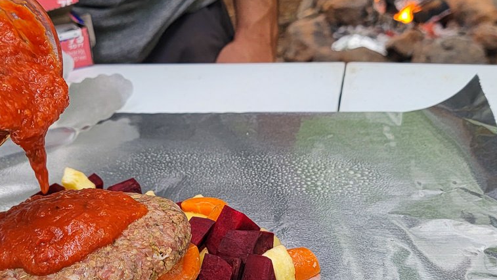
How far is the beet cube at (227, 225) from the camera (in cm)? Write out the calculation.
Edge pixels: (208, 251), (257, 225)
Real size ≈ 3.5 cm
Size in pixels = √((257 − 208)² + (251 − 225)²) = 55 px
Focal length ≈ 750 px
Distance from the camera = focal length × real size / size in pixels = 750 × 3.5 / 55 = 47.7 cm
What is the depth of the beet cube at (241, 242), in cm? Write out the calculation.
Edge pixels: (216, 253), (256, 253)
Real size ≈ 2.4 cm
Size in pixels = 256 − 216 = 40 px
Distance from the camera = focal length × real size / size in pixels = 750 × 2.4 / 40 = 45.0 cm
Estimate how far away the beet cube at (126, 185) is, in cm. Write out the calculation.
Edge pixels: (107, 189), (142, 191)
Real size ≈ 2.4 cm
Size in pixels = √((142 − 107)² + (191 − 189)²) = 35 px
Distance from the camera = focal length × real size / size in pixels = 750 × 2.4 / 35 = 51.4 cm
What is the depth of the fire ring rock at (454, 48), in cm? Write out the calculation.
Edge pixels: (411, 58), (487, 59)
Real size ≈ 13.0 cm
Size in pixels = √((487 − 411)² + (59 − 58)²) = 76 px
Distance from the camera = focal length × real size / size in pixels = 750 × 13.0 / 76 = 128.3 cm
